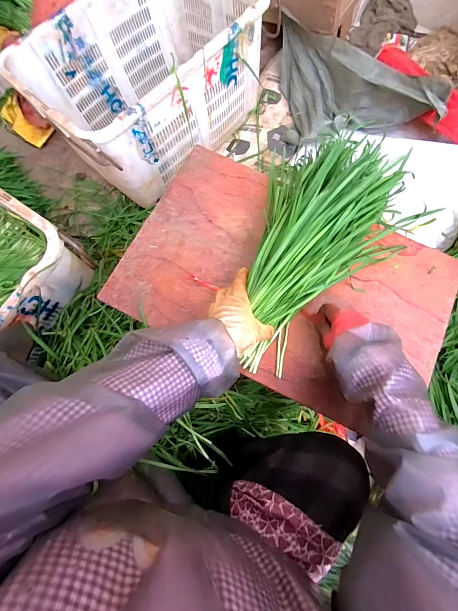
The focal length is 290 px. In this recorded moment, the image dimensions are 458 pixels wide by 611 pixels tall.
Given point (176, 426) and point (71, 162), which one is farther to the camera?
point (71, 162)

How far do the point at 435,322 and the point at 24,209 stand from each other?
84.2 cm

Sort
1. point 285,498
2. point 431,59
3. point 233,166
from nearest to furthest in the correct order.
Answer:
point 285,498
point 233,166
point 431,59

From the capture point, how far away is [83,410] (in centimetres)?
29.0

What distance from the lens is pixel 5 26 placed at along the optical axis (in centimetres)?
119.4

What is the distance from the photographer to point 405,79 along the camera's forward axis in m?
0.858

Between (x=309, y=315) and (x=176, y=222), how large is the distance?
0.312 metres

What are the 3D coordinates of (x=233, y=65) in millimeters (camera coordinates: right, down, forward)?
(13, -712, 827)

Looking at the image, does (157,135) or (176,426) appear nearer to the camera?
(176,426)

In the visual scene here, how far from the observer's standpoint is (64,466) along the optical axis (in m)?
0.242

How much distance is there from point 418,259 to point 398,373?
12.23 inches

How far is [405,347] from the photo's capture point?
53.0 cm

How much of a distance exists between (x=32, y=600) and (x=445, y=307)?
2.169 ft

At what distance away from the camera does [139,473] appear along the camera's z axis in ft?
1.471

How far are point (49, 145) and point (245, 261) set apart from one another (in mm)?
1025

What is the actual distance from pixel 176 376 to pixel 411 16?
68.87 inches

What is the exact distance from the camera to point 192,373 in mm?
377

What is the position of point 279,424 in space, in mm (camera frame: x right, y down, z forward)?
(113, 261, 668)

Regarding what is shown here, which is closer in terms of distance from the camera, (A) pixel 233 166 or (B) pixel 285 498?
(B) pixel 285 498

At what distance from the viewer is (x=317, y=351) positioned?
1.713 ft

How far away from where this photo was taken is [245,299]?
462mm

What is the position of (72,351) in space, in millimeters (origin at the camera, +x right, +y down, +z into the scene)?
(-346, 99, 664)

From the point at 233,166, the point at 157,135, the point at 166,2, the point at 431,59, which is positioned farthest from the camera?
the point at 431,59
